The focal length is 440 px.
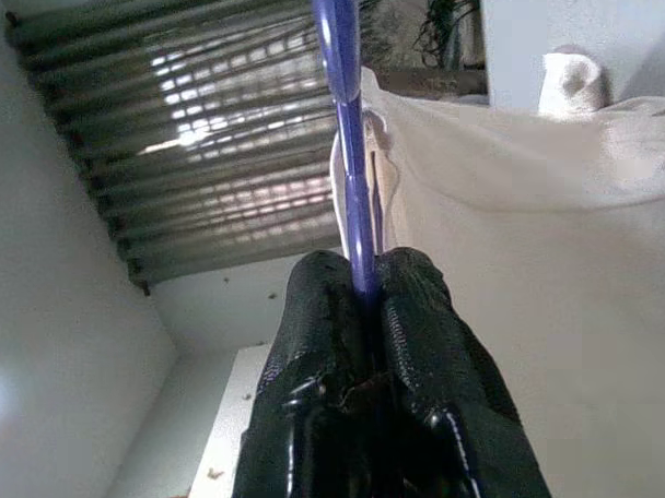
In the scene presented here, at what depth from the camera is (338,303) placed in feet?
0.240

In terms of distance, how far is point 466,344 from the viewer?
65 millimetres

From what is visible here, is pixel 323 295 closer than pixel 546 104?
Yes

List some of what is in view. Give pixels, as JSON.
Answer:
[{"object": "purple hanger", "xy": [348, 115]}]

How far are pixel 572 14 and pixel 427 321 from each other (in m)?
0.381

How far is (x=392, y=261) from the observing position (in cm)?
8.1

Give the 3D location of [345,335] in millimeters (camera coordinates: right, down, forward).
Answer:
(2, 13, 67)

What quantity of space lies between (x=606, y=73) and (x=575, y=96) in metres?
0.040

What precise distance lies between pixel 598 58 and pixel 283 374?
360 millimetres

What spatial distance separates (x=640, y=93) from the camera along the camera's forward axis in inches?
10.80

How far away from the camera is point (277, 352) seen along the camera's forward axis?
0.215ft

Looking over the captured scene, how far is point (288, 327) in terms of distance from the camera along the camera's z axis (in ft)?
0.226

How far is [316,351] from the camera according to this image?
2.46 inches

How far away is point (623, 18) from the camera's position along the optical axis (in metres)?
0.281

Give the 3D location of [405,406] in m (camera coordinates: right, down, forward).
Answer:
(0.010, 0.021, 0.060)
